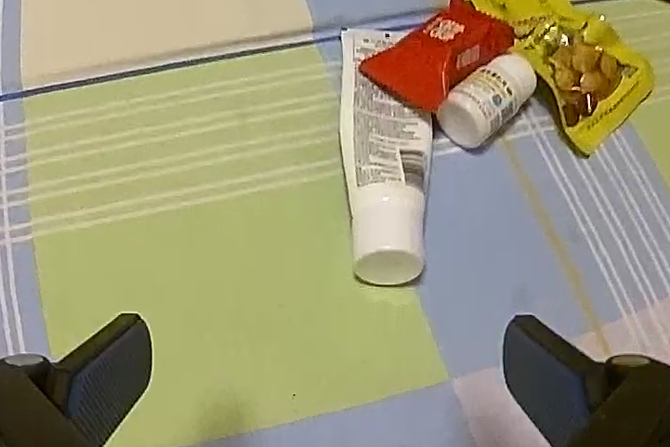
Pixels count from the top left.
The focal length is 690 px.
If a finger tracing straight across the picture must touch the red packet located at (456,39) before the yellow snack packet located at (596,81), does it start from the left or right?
left

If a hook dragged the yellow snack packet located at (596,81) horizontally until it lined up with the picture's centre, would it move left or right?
left

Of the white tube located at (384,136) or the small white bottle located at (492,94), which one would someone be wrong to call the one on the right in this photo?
the white tube

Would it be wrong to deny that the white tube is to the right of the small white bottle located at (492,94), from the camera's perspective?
no

